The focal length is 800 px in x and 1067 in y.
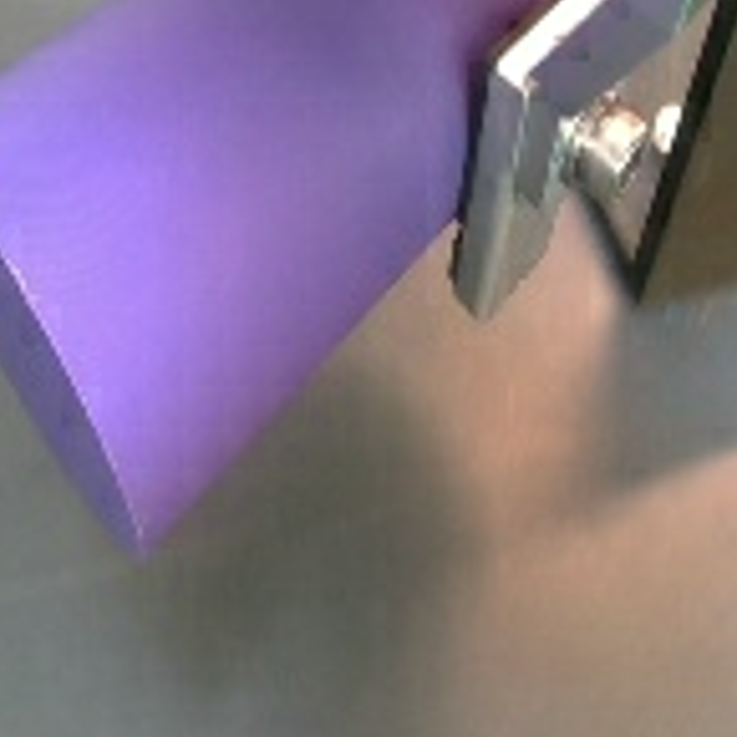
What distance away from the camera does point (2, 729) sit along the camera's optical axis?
5.78 inches

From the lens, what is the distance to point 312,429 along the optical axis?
17.9 centimetres

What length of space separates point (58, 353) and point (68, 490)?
0.08m

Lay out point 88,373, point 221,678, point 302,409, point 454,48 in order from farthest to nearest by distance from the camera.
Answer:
1. point 302,409
2. point 221,678
3. point 454,48
4. point 88,373

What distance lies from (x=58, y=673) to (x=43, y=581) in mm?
15

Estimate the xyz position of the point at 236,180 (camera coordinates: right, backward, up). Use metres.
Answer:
(-0.018, -0.107, 0.019)

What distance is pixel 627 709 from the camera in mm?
155

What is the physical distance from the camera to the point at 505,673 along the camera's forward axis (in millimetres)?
156

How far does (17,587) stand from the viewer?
0.16m

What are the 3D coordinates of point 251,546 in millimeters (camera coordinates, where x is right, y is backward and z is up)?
(-24, -166, -28)

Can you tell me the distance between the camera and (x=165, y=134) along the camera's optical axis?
10.4cm

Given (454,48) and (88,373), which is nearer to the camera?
(88,373)

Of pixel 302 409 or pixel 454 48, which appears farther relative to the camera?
pixel 302 409

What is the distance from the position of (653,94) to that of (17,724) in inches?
7.76

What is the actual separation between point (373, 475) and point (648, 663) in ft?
0.20

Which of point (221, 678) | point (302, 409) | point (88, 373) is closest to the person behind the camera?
point (88, 373)

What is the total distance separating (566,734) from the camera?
0.15 metres

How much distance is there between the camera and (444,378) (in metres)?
0.19

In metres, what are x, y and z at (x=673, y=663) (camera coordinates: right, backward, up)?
(0.059, -0.159, -0.043)

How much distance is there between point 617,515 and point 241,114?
10.8cm

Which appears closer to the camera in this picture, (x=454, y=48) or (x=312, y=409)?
(x=454, y=48)

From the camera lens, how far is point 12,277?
95 mm
